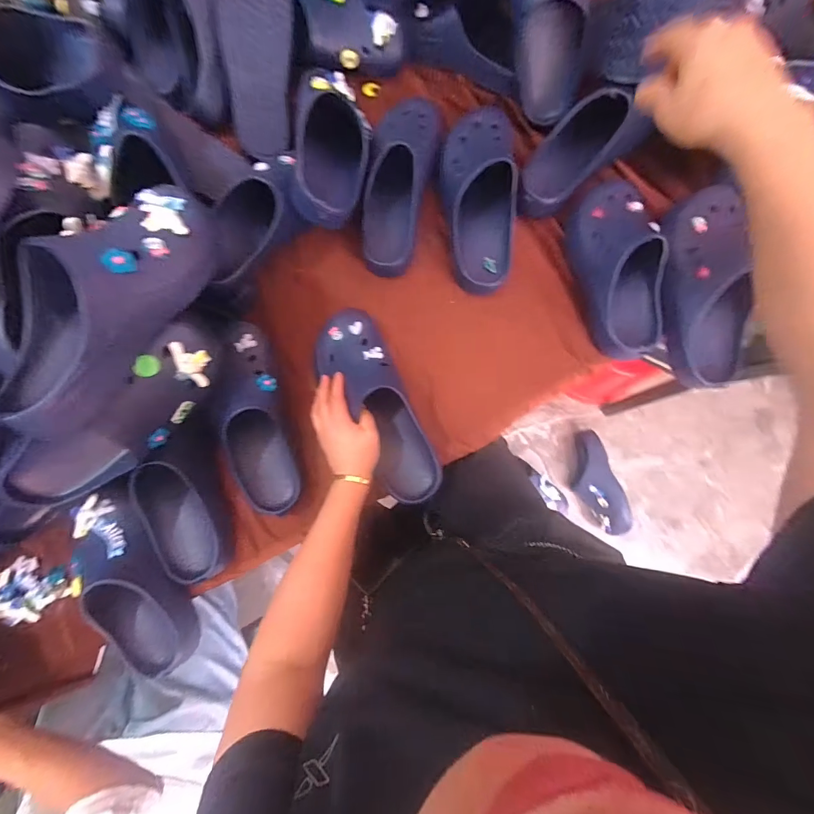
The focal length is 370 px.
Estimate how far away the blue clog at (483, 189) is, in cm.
59.0
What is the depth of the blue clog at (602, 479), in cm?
109.7
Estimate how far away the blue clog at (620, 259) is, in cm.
56.9
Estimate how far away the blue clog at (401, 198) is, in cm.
60.0
